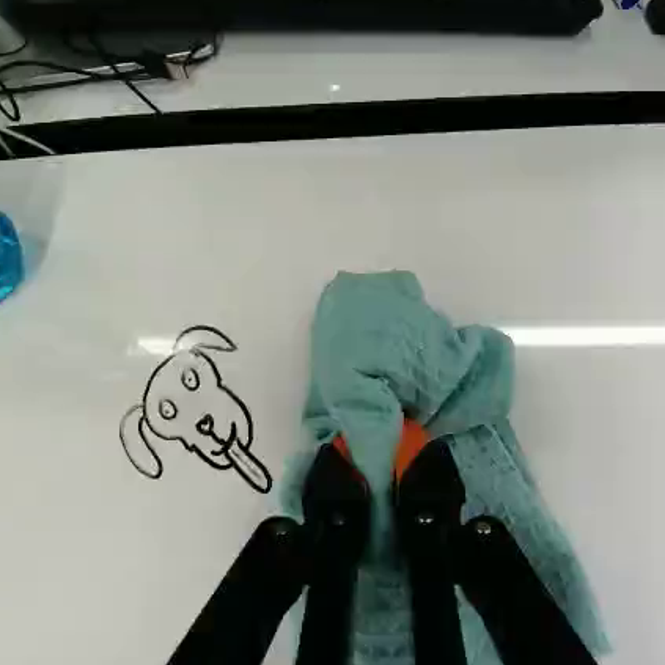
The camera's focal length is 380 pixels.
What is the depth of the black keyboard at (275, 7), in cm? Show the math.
Real size ~ 43.5 cm
Opposite edges: (14, 7), (601, 7)
Size in pixels = 601 - 14 = 587 px
Distance = focal length * real size / size in pixels = 380 * 43.5 / 587 = 28.2 cm
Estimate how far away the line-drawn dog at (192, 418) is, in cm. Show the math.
Real size ~ 7.3 cm
Opposite edges: (122, 438), (245, 405)
Size in pixels = sqrt((245 - 122)**2 + (438 - 405)**2) = 127 px
Distance = focal length * real size / size in pixels = 380 * 7.3 / 127 = 21.8 cm
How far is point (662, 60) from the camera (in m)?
0.287
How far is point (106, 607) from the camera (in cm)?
19.4
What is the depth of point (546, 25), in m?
0.281
